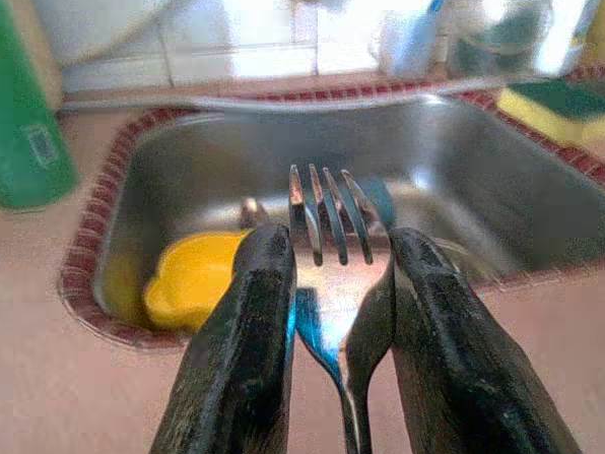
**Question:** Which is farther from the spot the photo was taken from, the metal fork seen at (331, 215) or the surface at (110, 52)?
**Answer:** the surface at (110, 52)

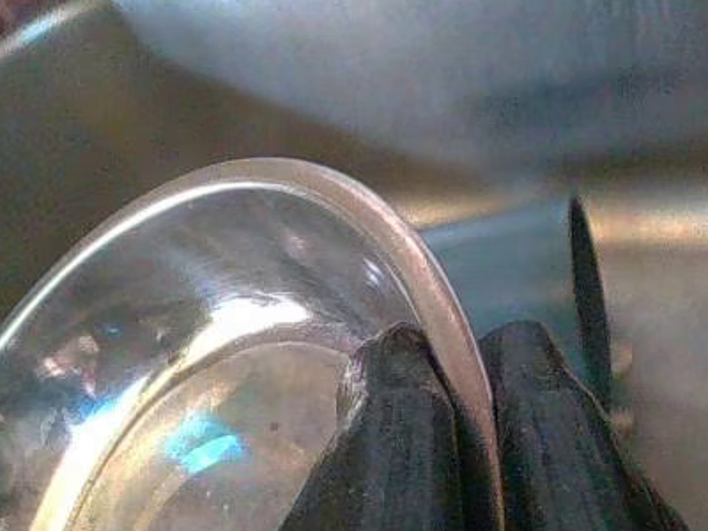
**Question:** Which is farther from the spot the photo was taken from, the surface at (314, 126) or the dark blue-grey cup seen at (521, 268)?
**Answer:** the surface at (314, 126)

